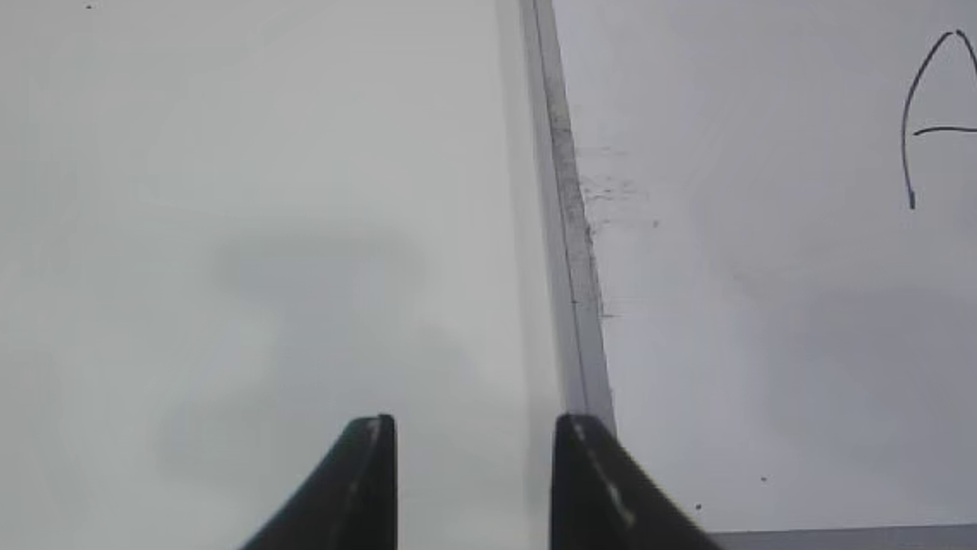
The horizontal offset in the image from the tool tip to the board at pixel [768, 247] is 13.7 centimetres right.
The board at pixel [768, 247] lies ahead of the gripper tips, along the gripper axis, by 26.3 centimetres.
